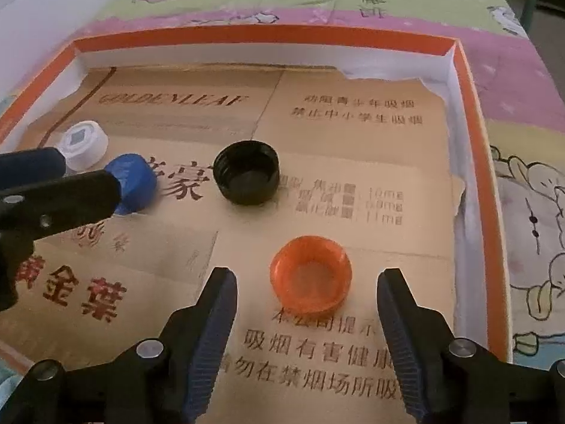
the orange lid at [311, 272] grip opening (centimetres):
3.0
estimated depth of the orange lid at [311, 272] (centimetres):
14.0
